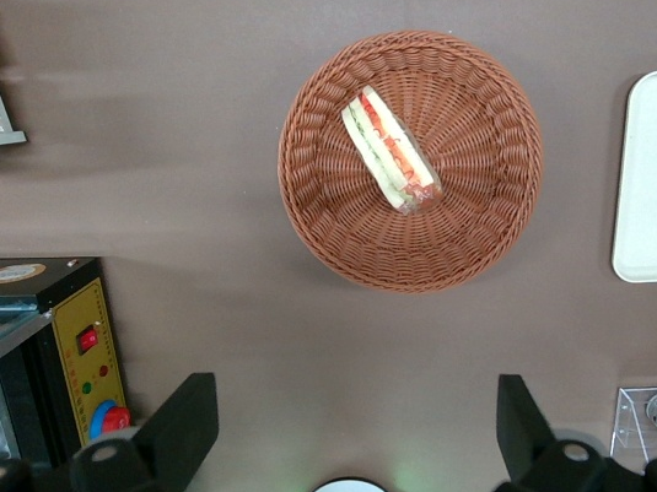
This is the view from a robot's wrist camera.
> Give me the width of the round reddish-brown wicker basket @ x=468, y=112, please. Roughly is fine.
29 cm
